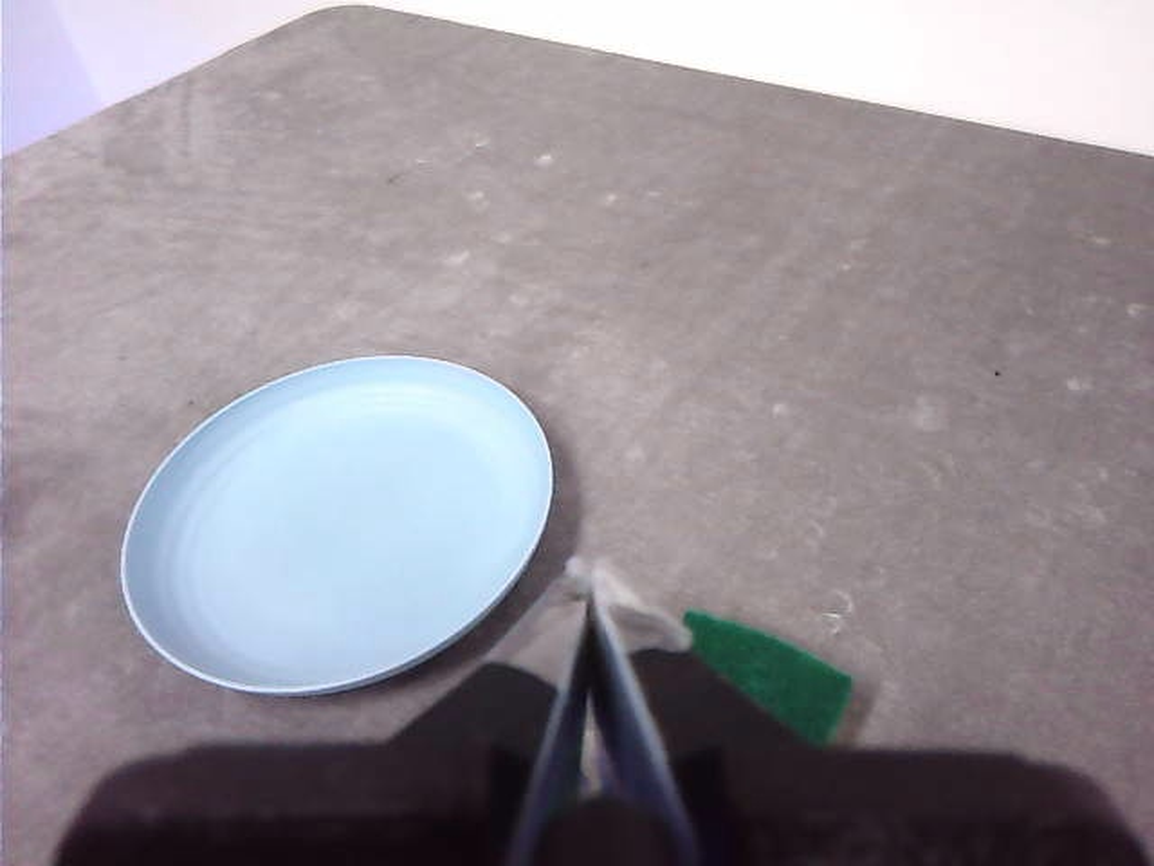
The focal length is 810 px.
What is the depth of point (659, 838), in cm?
7.9
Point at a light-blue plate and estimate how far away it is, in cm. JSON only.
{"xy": [330, 531], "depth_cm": 39.9}
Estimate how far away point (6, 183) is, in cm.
68.4
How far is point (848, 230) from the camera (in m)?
0.55
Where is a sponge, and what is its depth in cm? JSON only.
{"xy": [790, 684], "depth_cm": 30.1}
